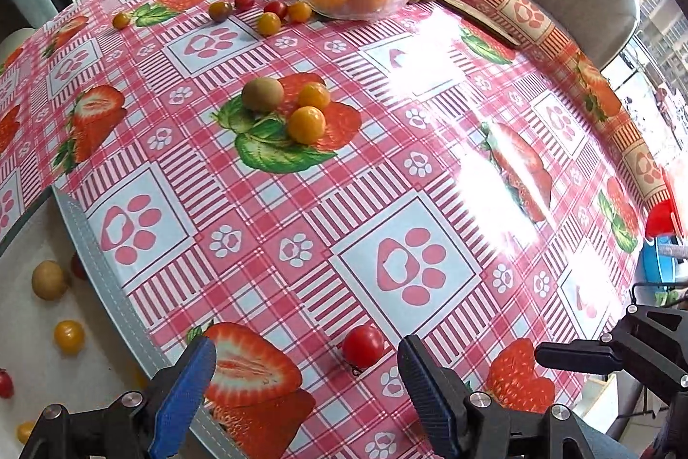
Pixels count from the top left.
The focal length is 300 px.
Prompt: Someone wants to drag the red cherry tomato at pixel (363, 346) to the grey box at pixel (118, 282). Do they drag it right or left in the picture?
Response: Left.

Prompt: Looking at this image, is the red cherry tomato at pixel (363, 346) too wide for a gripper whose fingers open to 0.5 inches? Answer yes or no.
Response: Yes.

